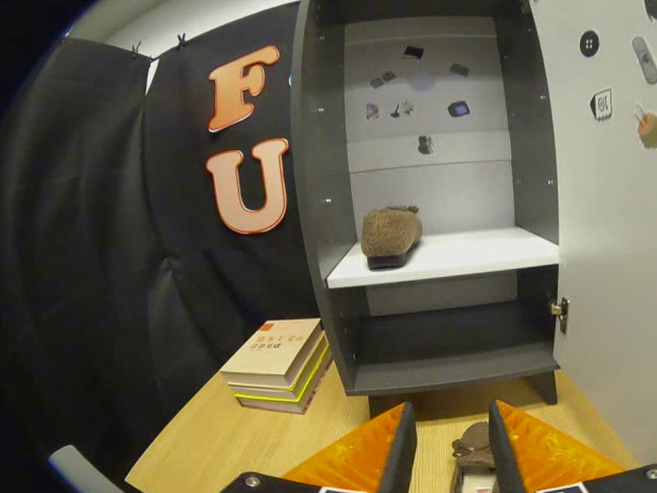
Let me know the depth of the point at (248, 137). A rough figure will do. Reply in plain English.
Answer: Roughly 91 centimetres.
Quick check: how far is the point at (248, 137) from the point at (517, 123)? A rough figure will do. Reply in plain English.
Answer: That's roughly 71 centimetres.
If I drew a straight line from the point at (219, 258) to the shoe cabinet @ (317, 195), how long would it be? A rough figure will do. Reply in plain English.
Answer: Estimated: 65 centimetres.
